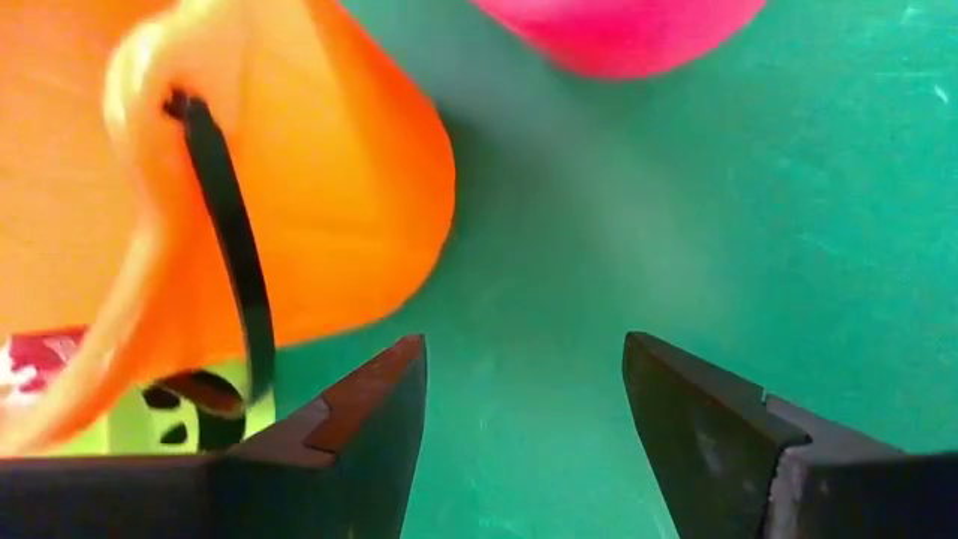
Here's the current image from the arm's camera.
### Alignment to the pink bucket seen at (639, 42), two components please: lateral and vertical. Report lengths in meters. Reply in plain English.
Needs 0.038m to the right and 0.070m up to point at the pink bucket.

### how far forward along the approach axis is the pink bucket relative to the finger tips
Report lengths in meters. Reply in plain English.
0.075m in the pointing direction.

